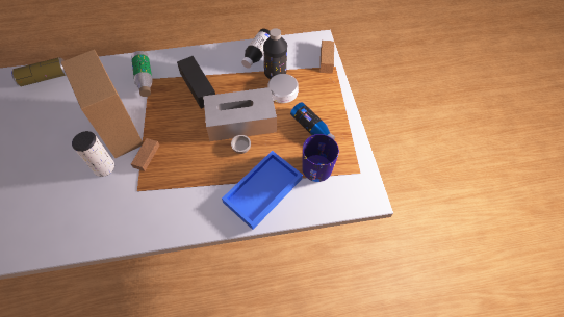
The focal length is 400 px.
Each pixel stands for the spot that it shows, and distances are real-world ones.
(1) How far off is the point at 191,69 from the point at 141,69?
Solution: Approx. 14.4 cm.
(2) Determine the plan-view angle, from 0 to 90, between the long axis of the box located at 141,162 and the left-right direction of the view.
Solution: Approx. 72 degrees.
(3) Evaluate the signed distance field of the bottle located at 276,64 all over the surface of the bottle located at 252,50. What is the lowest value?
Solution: Approx. 2.0 cm.
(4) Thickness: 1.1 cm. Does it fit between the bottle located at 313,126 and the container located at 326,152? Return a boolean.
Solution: True
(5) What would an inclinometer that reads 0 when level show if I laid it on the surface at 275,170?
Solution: Approx. 0 degrees.
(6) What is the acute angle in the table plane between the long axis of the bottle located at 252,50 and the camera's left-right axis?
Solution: Approx. 64 degrees.
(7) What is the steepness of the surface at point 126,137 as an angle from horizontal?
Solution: Approx. 90 degrees.
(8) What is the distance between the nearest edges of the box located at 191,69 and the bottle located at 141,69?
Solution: Approx. 7.8 cm.
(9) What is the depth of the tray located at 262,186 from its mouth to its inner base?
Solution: Approx. 1.8 cm.
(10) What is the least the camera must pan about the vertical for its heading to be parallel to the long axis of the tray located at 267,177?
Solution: Approx. 40 degrees.
